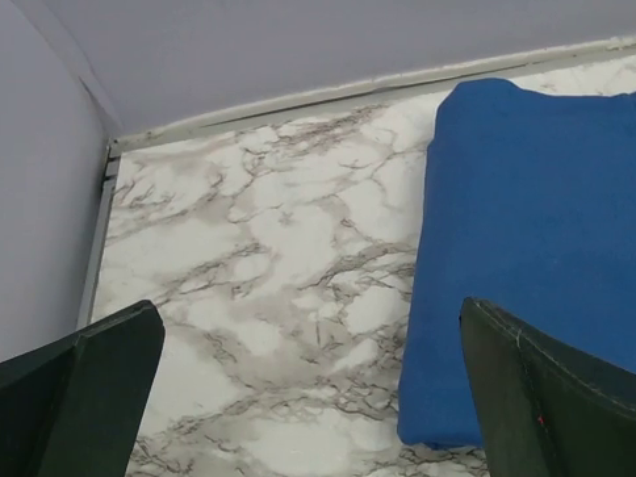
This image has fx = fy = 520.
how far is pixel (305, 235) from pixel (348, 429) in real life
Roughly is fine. The Euclidean distance from pixel (348, 429) to pixel (305, 235) measures 18 cm.
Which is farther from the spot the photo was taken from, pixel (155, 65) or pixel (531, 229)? Of pixel (155, 65) and pixel (531, 229), the one with the larger depth is pixel (155, 65).
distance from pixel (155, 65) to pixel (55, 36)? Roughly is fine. The direct distance between pixel (155, 65) and pixel (55, 36) works out to 10 cm.
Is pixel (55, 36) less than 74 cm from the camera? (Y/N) Y.
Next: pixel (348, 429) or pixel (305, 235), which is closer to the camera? Checking pixel (348, 429) against pixel (305, 235), the one with less depth is pixel (348, 429).
